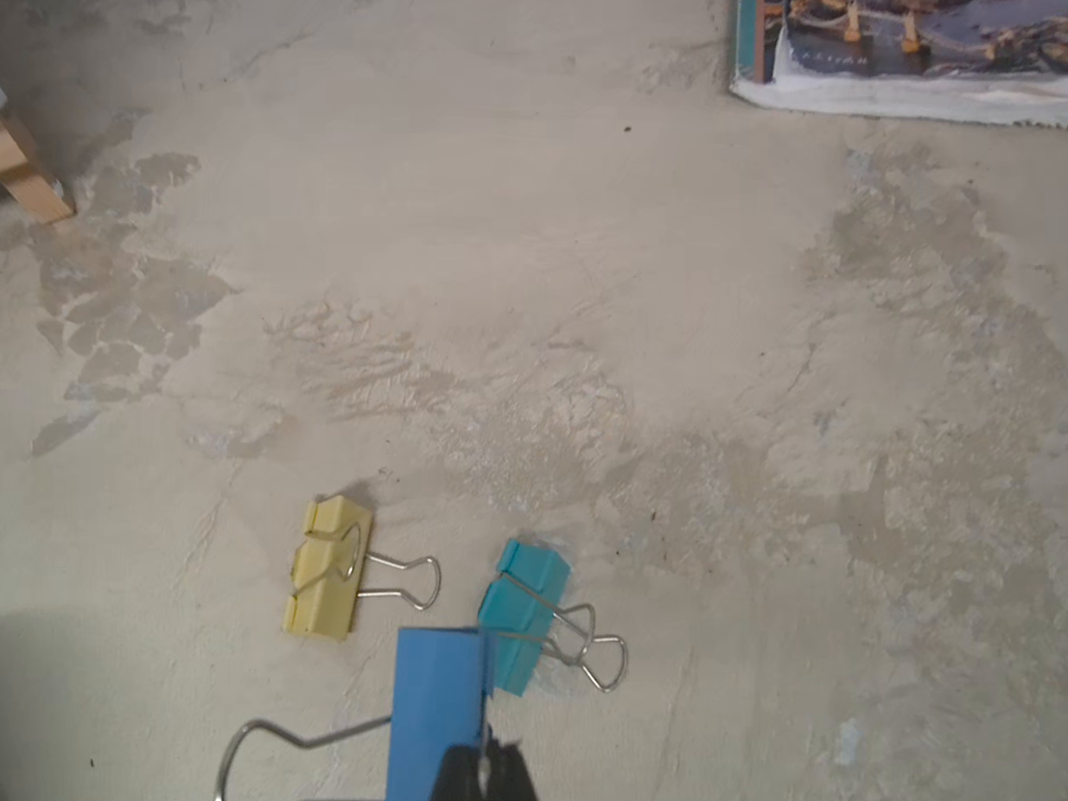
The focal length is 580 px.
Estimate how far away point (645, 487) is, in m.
0.252
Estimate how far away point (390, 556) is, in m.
0.249
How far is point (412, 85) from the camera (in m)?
0.343
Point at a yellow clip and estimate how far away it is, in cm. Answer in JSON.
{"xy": [327, 568], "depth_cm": 23.0}
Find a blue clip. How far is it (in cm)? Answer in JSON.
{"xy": [511, 611], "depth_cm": 22.7}
